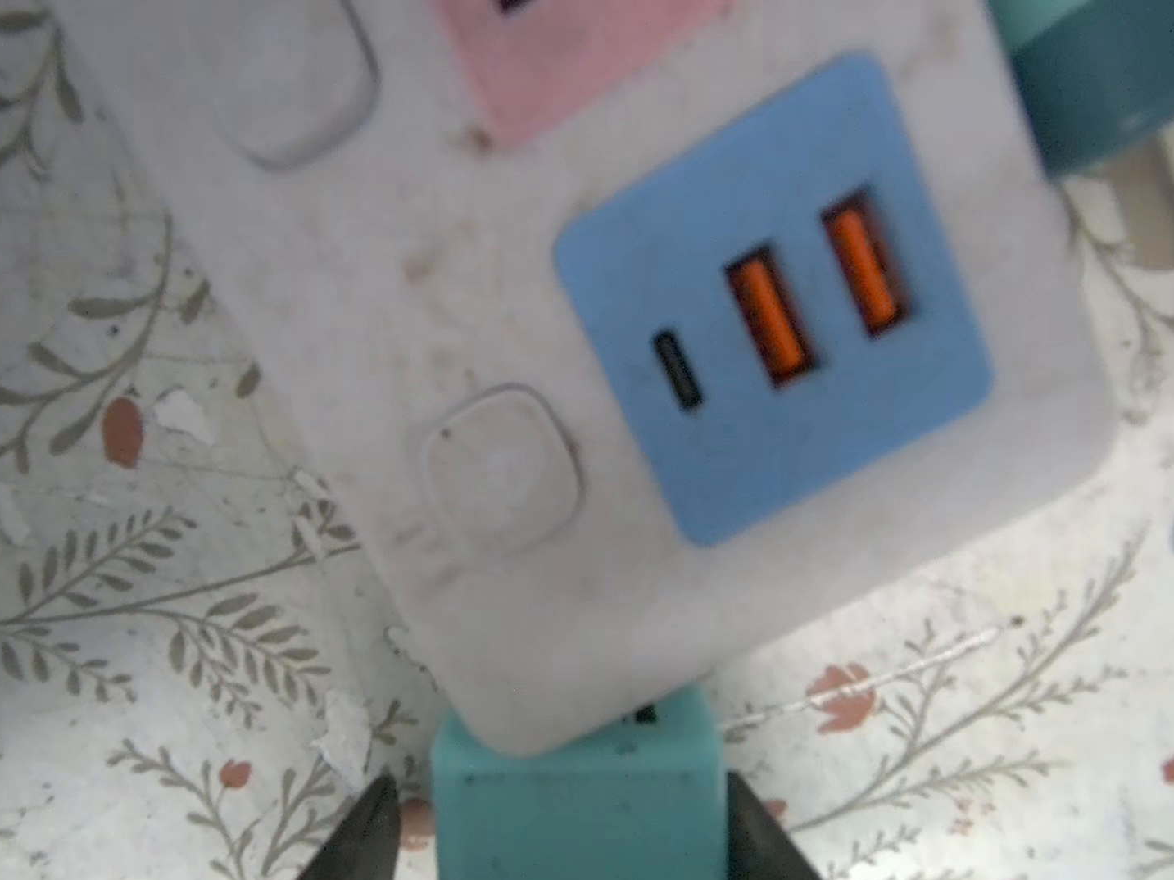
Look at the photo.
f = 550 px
Operator: If I poke the white power strip on its right side, will it slide toward the centre of the photo?
Robot: no
Operator: Is pulling the white power strip to the right in the photo a way to move it away from the teal plug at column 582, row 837?
Robot: no
Operator: With image rows numbered from the top starting at zero, is the row number of the white power strip smaller than that of the blue square socket block at column 746, row 452?
Robot: yes
